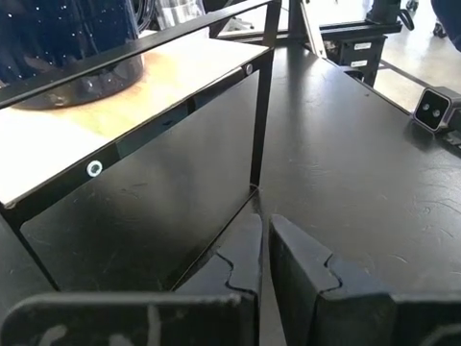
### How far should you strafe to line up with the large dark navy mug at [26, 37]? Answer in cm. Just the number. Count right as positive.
-11.6

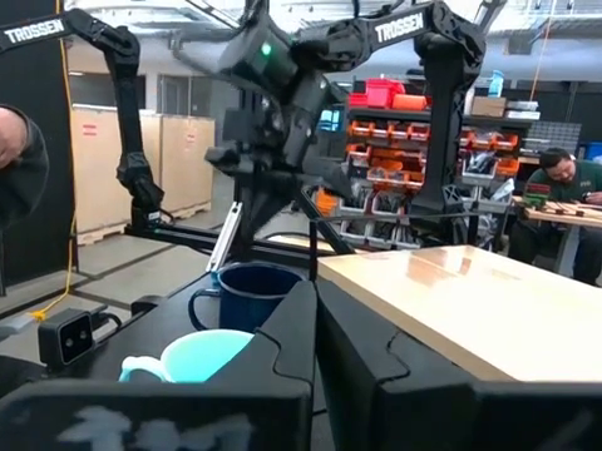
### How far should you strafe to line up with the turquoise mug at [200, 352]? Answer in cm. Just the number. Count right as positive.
-6.7

